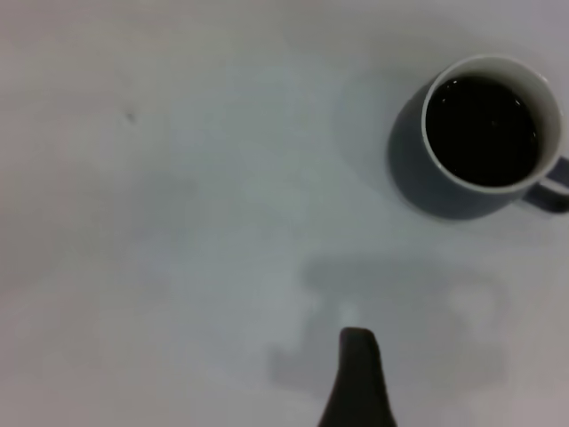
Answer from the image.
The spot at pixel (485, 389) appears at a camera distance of 0.376 m.
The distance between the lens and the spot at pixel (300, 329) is 0.381 m.
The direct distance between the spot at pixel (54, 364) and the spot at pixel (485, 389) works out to 0.297 m.
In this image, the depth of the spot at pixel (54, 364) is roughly 0.376 m.
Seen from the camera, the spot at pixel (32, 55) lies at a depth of 0.419 m.
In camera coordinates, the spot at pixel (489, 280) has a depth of 0.387 m.
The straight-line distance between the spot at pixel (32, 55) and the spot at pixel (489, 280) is 0.380 m.
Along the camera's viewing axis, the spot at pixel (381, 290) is 0.385 m out.
